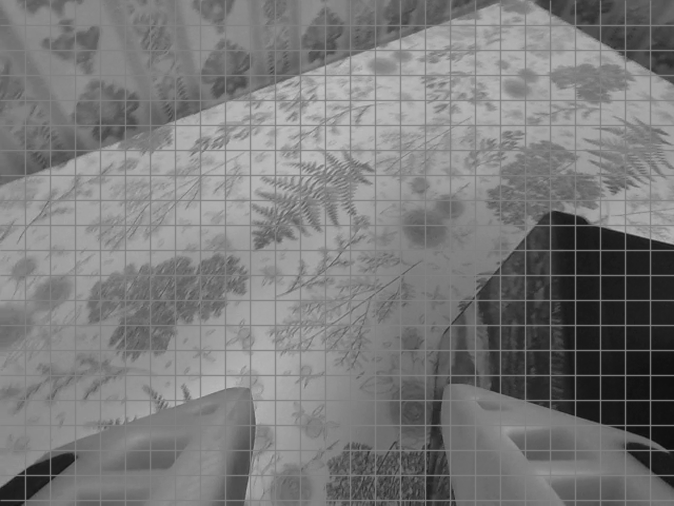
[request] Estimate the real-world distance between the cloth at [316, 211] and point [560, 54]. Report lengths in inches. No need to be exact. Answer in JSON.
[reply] {"result_in": 19}
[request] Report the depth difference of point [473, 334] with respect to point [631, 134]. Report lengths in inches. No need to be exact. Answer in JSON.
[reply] {"result_in": -10}
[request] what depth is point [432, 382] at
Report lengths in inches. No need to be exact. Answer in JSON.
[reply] {"result_in": 13}
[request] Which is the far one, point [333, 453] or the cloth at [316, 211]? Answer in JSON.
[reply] {"result": "cloth at [316, 211]"}
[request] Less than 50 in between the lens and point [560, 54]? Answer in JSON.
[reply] {"result": true}
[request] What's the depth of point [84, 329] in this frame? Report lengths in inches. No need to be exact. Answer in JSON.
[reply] {"result_in": 13}
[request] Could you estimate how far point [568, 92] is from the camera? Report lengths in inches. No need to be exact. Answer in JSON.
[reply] {"result_in": 22}
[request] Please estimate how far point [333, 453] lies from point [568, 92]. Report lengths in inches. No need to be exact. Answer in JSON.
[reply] {"result_in": 21}
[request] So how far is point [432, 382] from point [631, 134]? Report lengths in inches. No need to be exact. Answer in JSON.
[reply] {"result_in": 17}
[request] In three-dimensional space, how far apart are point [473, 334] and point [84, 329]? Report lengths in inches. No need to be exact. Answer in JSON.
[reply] {"result_in": 12}
